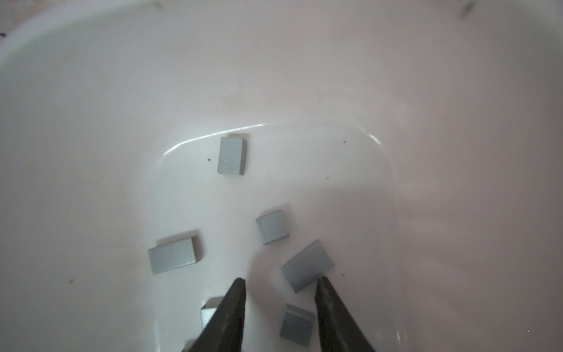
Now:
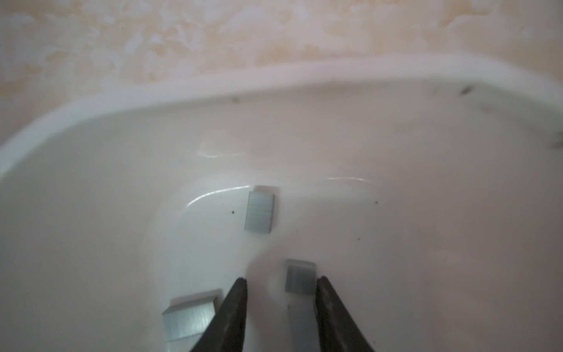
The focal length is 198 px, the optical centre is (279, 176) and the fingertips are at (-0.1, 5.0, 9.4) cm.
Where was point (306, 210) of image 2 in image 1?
[276, 153]
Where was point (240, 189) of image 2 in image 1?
[214, 136]
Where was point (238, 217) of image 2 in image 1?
[213, 164]
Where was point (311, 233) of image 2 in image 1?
[281, 175]
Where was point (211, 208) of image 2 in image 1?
[188, 157]
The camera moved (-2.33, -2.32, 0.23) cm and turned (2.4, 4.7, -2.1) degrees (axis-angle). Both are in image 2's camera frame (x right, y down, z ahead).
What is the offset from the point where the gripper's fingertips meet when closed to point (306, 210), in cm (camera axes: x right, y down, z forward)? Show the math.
In image 1: (276, 153)
Lens distortion: small
Without the rotation = (276, 153) rotated by (-2.4, -4.7, 2.1) degrees = (260, 161)
Parallax in y = 161 - 210 = -49 px
Pixels from centre = 161 - 176 = -15 px
Depth = (focal length * move down - pixels from centre * move ahead) / parallax = (198 * (-2.32) - (-15) * 0.23) / (-49) = (-459.36 - (-3.45)) / (-49) = -455.91 / (-49) = 9.3 cm
Right of the camera = (x - centre x) * depth / focal length = (306 - 279) * 9.3 / 198 = 1.3 cm
Down from the camera = (y - centre y) * depth / focal length = (210 - 176) * 9.3 / 198 = 1.6 cm
From the fingertips = (right, down, depth) - fingertips = (1.3, 1.6, 9.3) - (-0.1, 5.0, 9.4) = (1.4, -3.4, -0.1) cm
Between the fingers? no
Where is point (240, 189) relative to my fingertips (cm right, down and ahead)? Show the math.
In image 1: (214, 136)
Lens distortion: small
Without the rotation = (214, 136) rotated by (-2.4, -4.7, 2.1) degrees = (197, 141)
Parallax in y = 141 - 189 = -48 px
Pixels from centre = 141 - 176 = -35 px
Depth = (focal length * move down - pixels from centre * move ahead) / parallax = (198 * (-2.32) - (-35) * 0.23) / (-48) = (-459.36 - (-8.05)) / (-48) = -451.31 / (-48) = 9.4 cm
Right of the camera = (x - centre x) * depth / focal length = (240 - 279) * 9.4 / 198 = -1.9 cm
Down from the camera = (y - centre y) * depth / focal length = (189 - 176) * 9.4 / 198 = 0.6 cm
From the fingertips = (right, down, depth) - fingertips = (-1.9, 0.6, 9.4) - (-0.1, 5.0, 9.4) = (-1.8, -4.4, 0.0) cm
Between the fingers? no
